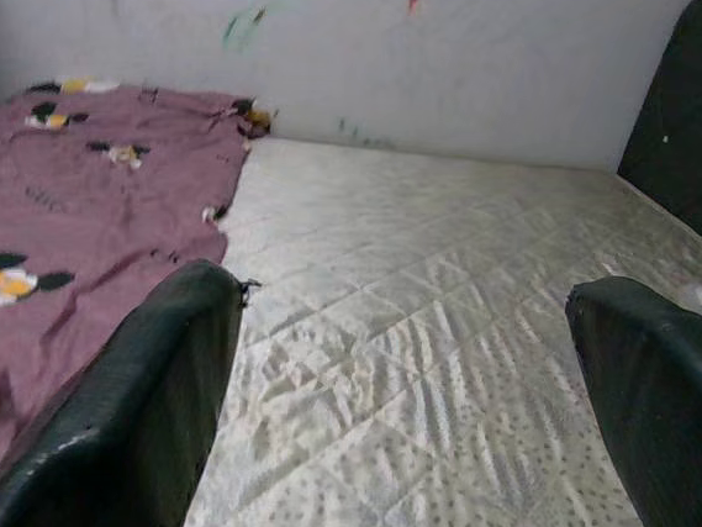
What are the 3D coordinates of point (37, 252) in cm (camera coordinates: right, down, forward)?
(-45.5, -1.6, 74.7)

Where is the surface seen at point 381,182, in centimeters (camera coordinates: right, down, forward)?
(7.4, -18.9, 118.0)

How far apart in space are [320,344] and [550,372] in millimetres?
315

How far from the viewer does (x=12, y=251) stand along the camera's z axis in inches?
29.27

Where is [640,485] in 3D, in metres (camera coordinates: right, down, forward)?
(0.046, 0.035, 0.077)

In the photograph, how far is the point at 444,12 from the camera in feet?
4.056

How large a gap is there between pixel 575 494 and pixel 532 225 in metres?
0.671

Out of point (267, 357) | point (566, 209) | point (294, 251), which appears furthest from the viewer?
point (566, 209)

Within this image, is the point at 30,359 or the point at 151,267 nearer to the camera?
the point at 30,359

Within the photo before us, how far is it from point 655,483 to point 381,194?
105.8 cm

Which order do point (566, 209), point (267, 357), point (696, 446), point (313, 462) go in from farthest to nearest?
1. point (566, 209)
2. point (267, 357)
3. point (313, 462)
4. point (696, 446)

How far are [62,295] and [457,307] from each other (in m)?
0.552

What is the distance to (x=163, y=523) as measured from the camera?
70 millimetres

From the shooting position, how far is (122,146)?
1077mm

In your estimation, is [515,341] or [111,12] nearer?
[515,341]

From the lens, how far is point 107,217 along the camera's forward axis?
33.08 inches

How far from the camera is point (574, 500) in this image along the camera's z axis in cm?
50.6

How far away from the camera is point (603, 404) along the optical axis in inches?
3.50

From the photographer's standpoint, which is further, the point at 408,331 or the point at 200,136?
the point at 200,136

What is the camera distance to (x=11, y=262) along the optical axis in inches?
28.37

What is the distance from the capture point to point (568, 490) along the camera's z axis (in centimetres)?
51.5

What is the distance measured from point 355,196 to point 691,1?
38.24 inches

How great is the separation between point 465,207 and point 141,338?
109.2cm
